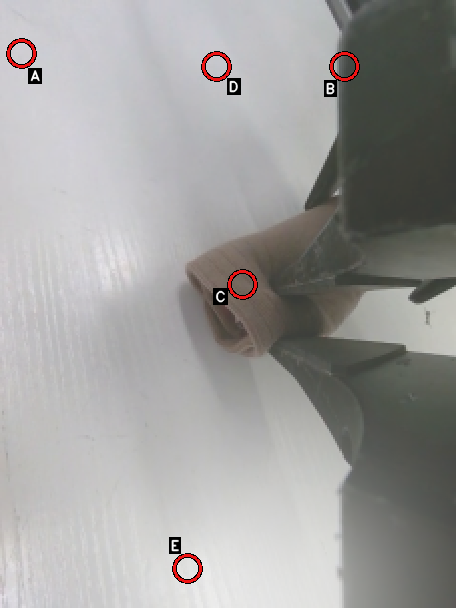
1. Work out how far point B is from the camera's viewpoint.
0.034 m
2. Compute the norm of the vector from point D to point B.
0.235 m
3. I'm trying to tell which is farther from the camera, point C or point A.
point A
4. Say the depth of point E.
0.118 m
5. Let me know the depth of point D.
0.231 m
